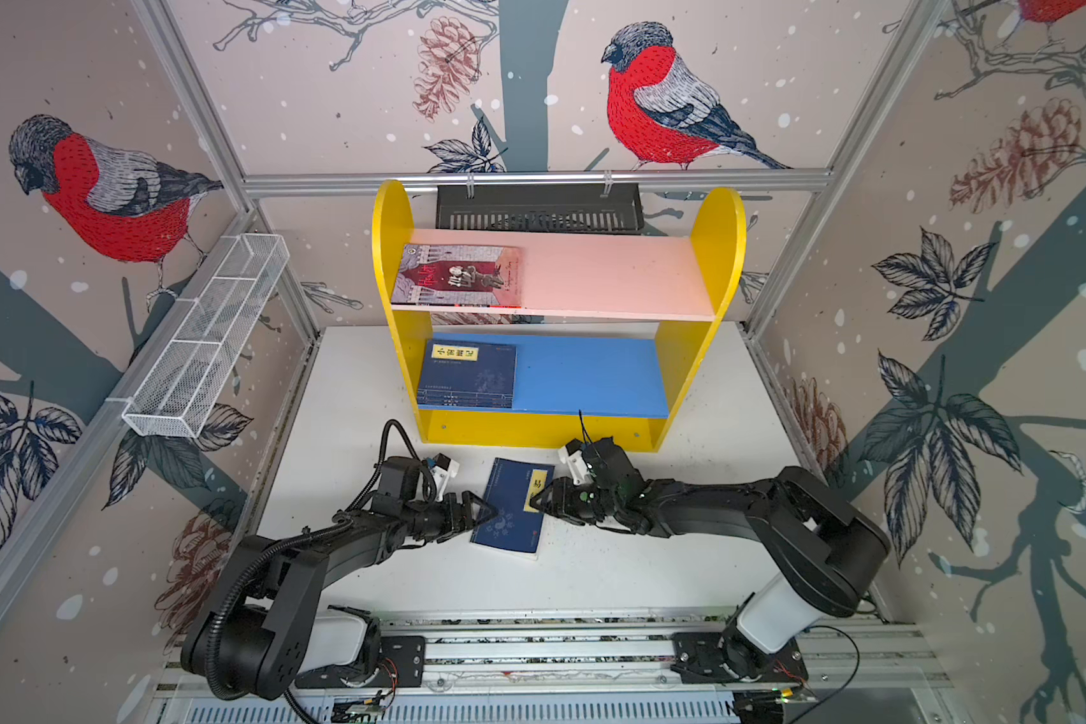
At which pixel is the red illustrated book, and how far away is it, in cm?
(429, 274), 73.3 cm
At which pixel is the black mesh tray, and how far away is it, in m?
(491, 208), 0.965 m
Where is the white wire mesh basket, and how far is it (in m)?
(183, 387), 0.722 m
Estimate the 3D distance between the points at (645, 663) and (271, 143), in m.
1.158
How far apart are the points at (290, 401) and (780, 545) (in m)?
1.068
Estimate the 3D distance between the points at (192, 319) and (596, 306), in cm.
66.1
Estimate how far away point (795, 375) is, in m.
1.087
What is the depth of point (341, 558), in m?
0.547
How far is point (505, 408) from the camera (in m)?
0.894
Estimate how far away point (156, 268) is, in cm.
75.5
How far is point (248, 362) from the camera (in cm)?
100.6
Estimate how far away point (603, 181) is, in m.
0.918
